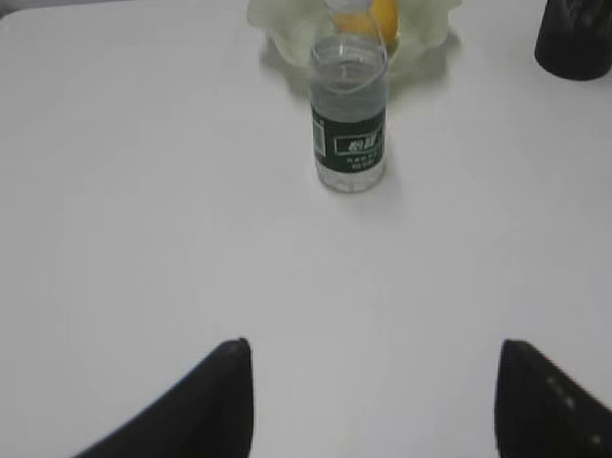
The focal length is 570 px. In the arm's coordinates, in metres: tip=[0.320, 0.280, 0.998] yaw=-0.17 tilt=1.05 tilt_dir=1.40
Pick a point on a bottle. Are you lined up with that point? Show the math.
Bottle: pixel (349, 111)
Where the gripper would land if it went straight down: below the picture
Offset right in the picture ≈ -0.011 m
Offset up in the picture ≈ 0.272 m
Picture right, in the arm's axes = (cos(yaw), sin(yaw)) = (cos(-0.17), sin(-0.17)) = (0.986, -0.169)
Picture up, in the arm's axes = (-sin(yaw), cos(yaw)) = (0.169, 0.986)
Move = offset right · picture right + offset up · picture up = -0.011 · (0.986, -0.169) + 0.272 · (0.169, 0.986) = (0.035, 0.270) m
Goal = tip + move = (0.320, 0.280) + (0.035, 0.270) = (0.355, 0.550) m
Length of the move = √(0.035² + 0.270²) = 0.272 m
Lined up (within 0.02 m)? 0.272 ≥ 0.02, so no
